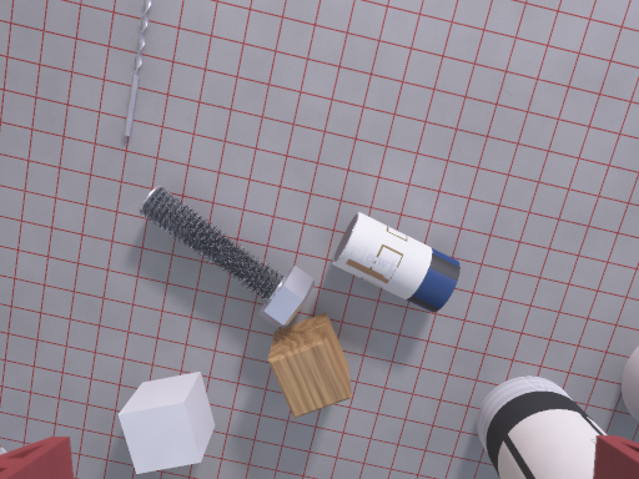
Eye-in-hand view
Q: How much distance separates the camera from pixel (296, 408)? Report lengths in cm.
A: 21.3 cm.
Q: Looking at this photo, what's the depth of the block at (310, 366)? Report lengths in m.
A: It's roughly 0.209 m from the lens.
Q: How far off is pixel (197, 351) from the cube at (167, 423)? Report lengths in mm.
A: 37 mm
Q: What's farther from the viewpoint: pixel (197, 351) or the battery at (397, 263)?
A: The more distant is pixel (197, 351).
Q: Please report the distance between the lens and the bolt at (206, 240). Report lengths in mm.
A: That's 216 mm.
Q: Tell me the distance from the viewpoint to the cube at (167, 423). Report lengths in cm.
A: Somewhere near 22.0 cm.
